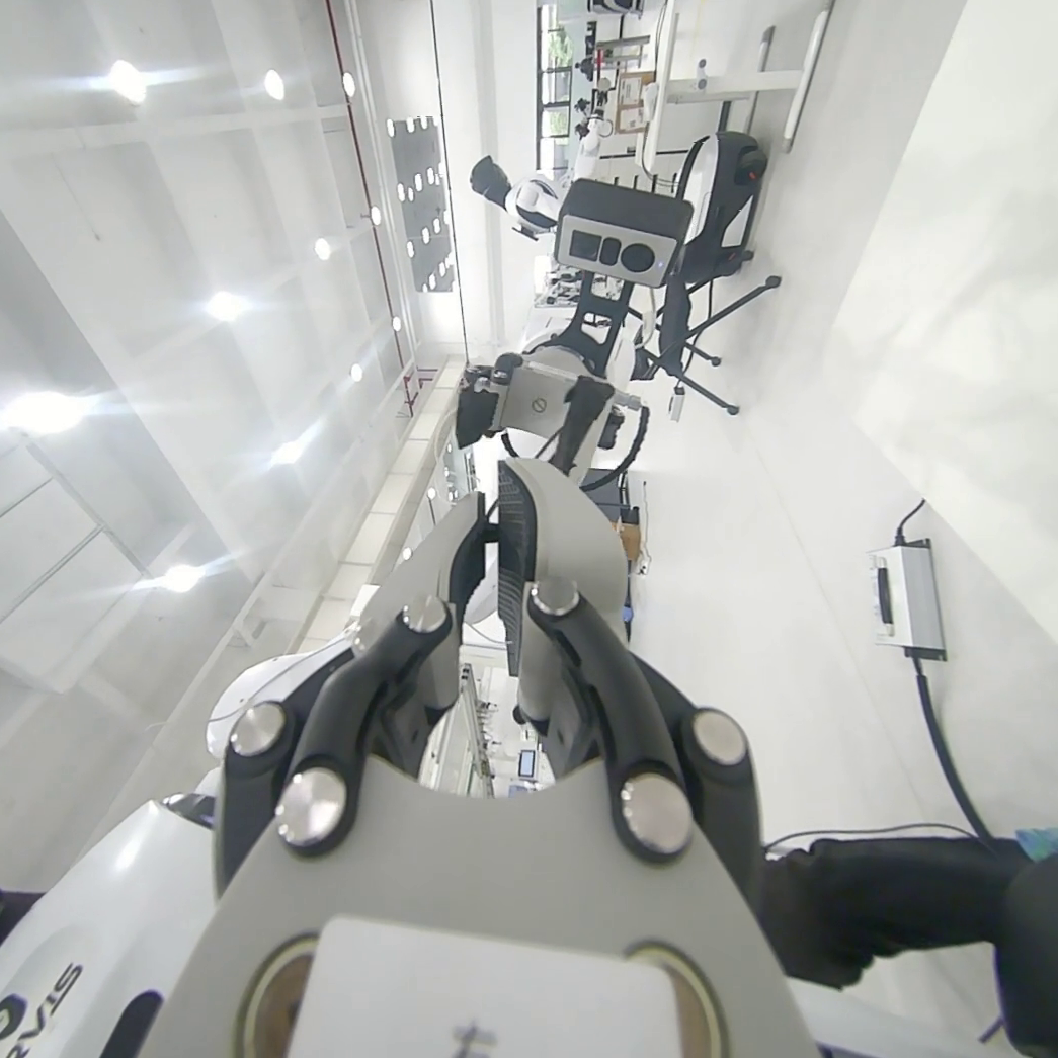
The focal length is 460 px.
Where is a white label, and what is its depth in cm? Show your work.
Position in the image: (489, 991)
Opposite edges: (306, 988), (674, 988)
Span in pixels = 674 - 306 = 368 px
Actual span ≈ 3.6 cm
Distance = focal length · actual span / span in pixels = 460 · 3.6 / 368 = 4.5 cm
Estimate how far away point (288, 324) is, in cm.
467.0
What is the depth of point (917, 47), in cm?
125.3
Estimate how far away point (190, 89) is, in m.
3.588
